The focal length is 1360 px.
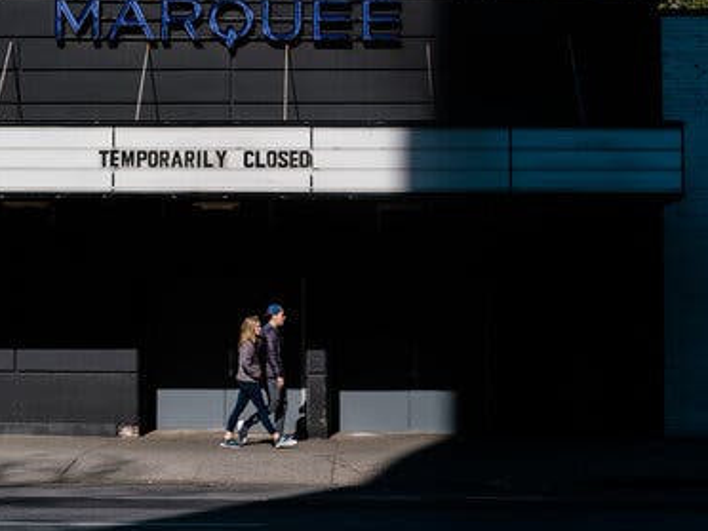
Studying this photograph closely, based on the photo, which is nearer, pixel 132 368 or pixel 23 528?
pixel 23 528

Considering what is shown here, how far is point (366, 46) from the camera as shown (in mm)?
18866

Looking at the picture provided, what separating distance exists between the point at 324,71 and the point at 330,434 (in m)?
5.09

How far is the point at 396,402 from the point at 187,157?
509 cm

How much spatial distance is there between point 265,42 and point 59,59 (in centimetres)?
286

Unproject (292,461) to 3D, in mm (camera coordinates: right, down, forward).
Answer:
(-763, 2410, 16797)

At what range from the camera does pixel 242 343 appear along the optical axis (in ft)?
57.7

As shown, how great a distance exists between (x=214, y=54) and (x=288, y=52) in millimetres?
1032

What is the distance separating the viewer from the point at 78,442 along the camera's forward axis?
1835cm

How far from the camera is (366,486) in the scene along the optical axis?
15.3 metres

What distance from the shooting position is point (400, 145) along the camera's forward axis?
16.7 m

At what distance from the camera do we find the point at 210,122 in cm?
1659

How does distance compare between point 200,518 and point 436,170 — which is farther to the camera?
point 436,170

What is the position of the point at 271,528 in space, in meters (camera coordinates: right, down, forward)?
(-0.73, 2.30, 11.97)

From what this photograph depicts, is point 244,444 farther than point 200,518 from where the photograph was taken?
Yes

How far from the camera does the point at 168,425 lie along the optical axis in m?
19.5

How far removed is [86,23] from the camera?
18.6 m

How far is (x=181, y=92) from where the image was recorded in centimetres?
1876

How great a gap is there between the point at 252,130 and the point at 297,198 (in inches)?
42.2

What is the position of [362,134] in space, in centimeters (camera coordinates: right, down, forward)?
(10, -161, 1668)

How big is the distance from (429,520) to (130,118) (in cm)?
843
